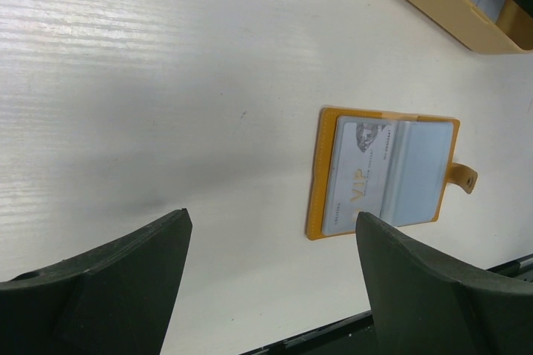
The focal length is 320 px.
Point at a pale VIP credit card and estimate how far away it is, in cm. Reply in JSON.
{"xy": [366, 134], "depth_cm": 24.8}
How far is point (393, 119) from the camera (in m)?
0.263
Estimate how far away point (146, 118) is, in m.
0.180
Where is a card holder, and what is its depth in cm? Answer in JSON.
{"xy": [385, 168], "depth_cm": 26.8}
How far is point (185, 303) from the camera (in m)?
0.224
